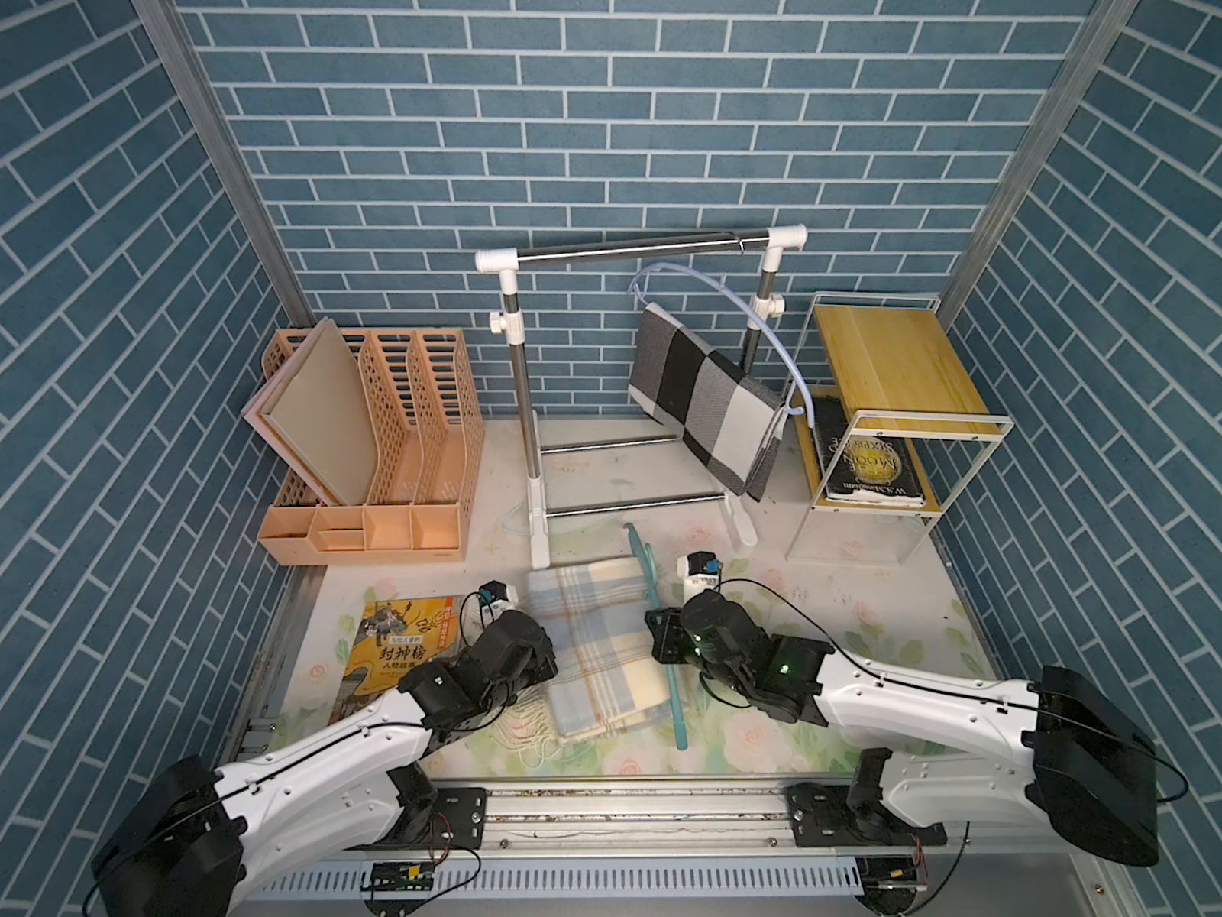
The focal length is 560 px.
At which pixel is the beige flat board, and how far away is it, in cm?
(327, 423), 101.8 cm
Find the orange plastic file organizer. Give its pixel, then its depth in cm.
(426, 455), 105.6 cm
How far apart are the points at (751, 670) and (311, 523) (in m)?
0.745
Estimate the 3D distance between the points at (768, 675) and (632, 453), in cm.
62.2
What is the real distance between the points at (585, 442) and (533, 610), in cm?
40.8
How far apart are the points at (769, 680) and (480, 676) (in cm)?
31.6
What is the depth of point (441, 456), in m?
1.150
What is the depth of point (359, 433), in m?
1.031
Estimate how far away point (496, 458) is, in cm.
115.8
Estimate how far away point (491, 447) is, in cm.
118.5
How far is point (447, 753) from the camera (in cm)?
80.8
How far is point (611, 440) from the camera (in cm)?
116.8
